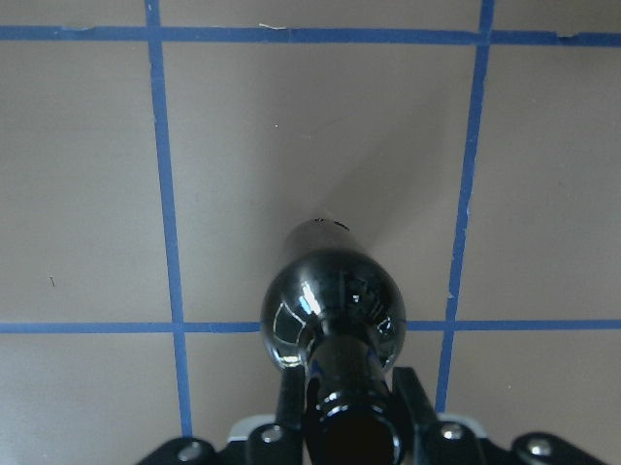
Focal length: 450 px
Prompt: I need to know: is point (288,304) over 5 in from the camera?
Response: Yes

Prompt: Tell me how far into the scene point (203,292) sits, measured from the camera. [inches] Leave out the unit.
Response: 15.2

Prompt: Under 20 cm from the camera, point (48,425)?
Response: No

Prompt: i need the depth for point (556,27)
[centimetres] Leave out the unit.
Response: 33.1

